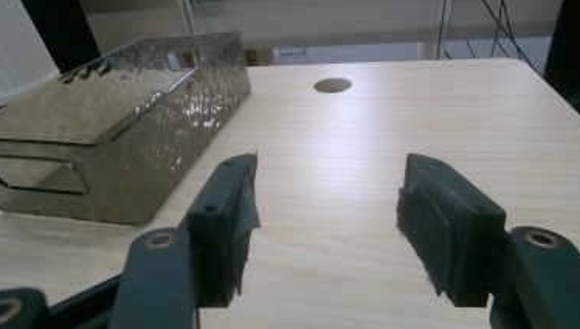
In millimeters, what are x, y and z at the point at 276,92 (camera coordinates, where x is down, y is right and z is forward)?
(-95, -17, 442)

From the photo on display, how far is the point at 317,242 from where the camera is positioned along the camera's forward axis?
0.757ft

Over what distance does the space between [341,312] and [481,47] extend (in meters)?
1.693

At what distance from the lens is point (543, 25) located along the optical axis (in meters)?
1.404

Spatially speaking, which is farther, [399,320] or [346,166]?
[346,166]

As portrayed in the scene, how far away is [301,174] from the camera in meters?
0.293

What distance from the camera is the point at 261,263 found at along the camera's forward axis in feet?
0.728

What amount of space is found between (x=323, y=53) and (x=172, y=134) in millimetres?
1882

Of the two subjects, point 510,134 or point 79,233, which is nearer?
point 79,233

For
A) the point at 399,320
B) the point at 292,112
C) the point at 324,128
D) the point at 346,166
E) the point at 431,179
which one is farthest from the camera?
the point at 292,112

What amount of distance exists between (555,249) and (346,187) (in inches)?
8.35

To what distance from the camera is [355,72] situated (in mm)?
471

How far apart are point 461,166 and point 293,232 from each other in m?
0.152

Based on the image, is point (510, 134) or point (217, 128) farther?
point (217, 128)

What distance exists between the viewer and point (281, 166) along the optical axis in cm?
30.6

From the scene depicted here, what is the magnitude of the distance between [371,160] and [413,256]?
0.106 meters

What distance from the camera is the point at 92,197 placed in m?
0.252

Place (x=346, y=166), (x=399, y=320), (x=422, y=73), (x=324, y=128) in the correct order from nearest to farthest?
(x=399, y=320) < (x=346, y=166) < (x=324, y=128) < (x=422, y=73)

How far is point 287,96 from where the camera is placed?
0.427m

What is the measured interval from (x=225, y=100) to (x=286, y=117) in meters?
0.071

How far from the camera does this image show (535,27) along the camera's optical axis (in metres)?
1.415

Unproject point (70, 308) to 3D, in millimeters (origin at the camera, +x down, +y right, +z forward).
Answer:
(26, -40, 63)

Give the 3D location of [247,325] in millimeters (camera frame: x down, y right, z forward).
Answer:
(89, -23, 189)
